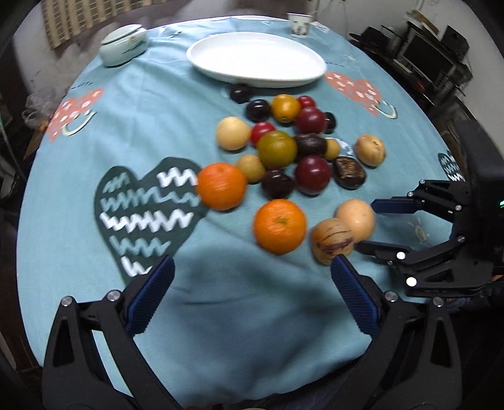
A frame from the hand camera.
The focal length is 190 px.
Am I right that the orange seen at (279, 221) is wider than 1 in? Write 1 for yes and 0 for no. 1
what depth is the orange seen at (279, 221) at approximately 14.6 cm
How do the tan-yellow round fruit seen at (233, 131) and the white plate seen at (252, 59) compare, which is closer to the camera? the tan-yellow round fruit
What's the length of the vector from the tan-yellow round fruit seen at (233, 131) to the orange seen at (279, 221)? approximately 10.4 cm
